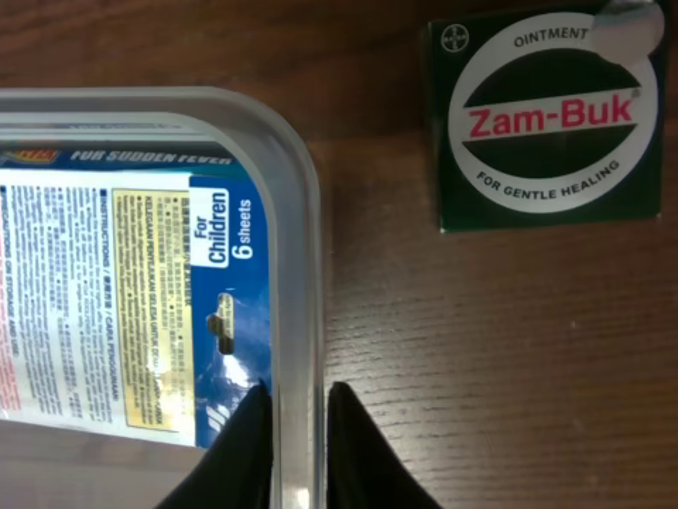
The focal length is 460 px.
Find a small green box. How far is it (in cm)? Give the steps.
Pixel: (547, 113)
Opposite edges: (432, 123), (663, 108)
Size in pixels = √((663 − 432)² + (123 − 108)²) = 231 px
Physical size ≈ 6.2 cm
Distance = focal length × physical size ÷ size in pixels = 460 × 6.2 ÷ 231 = 12.3 cm
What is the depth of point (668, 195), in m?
0.153
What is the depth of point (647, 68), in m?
0.124
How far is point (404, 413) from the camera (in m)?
0.185
